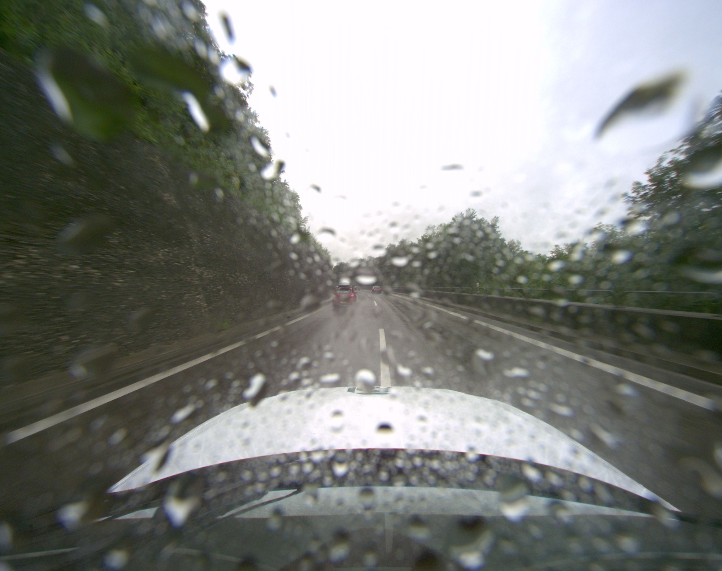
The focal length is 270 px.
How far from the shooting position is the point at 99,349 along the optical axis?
5.29 m

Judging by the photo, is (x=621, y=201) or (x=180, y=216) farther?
(x=621, y=201)

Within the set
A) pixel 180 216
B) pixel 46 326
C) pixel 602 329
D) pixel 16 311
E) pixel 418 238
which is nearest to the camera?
pixel 16 311

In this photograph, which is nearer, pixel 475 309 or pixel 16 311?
pixel 16 311

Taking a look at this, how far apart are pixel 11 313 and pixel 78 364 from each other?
1230 millimetres

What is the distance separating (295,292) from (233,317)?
8787 mm

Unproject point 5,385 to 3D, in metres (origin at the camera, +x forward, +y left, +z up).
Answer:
(3.91, 5.23, -1.45)

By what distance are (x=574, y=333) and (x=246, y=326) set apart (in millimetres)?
10345

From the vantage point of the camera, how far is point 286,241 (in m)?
21.1

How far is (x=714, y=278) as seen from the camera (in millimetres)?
10052

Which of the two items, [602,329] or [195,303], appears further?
[195,303]

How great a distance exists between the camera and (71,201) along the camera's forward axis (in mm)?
5629

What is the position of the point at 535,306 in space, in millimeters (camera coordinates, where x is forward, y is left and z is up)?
(9727, -6094, -789)

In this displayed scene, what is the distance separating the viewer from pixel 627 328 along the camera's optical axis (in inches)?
238

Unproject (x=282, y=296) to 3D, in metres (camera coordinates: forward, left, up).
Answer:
(16.11, 4.95, -0.75)

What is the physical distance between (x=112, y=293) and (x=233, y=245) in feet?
21.2

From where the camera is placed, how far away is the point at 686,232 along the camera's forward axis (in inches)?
386

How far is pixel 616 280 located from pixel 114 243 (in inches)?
845

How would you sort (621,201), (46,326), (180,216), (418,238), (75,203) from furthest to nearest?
(418,238)
(621,201)
(180,216)
(75,203)
(46,326)

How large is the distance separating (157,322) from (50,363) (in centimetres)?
230

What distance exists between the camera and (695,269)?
9770mm

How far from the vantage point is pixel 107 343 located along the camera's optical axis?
554cm

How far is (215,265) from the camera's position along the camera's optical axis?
1038 centimetres
